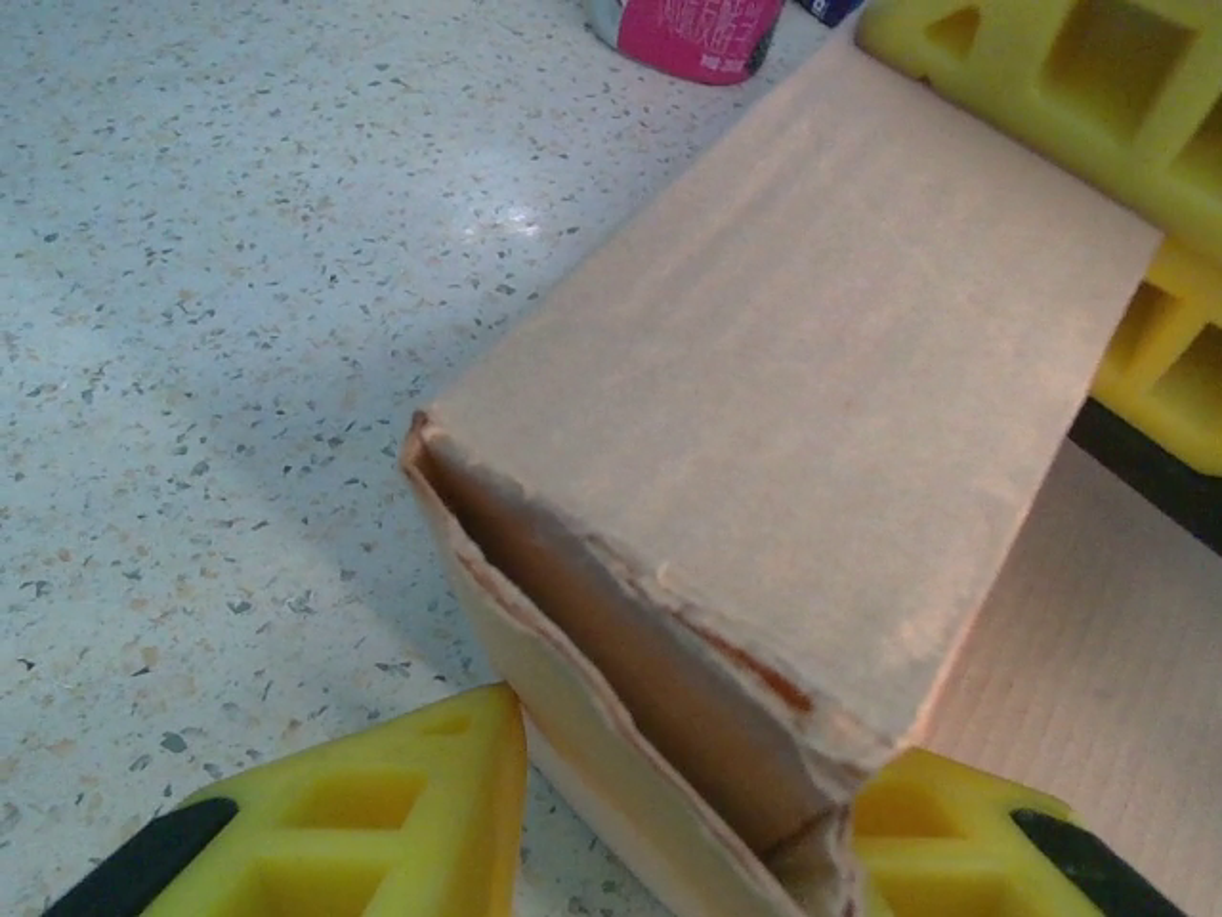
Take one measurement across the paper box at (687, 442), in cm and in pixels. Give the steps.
True size: about 4.3 cm
Edges: (490, 353), (993, 580)
Apparent size = sqrt((993 - 490)^2 + (580 - 353)^2) = 552 px
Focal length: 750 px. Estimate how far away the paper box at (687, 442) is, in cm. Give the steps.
Distance from the camera = focal length * true size / apparent size = 750 * 4.3 / 552 = 5.8 cm
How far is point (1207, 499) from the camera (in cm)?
7.6
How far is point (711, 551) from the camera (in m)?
0.06
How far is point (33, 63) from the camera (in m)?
0.23
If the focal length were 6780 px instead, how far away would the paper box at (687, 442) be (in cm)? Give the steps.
Distance from the camera = focal length * true size / apparent size = 6780 * 4.3 / 552 = 52.8 cm
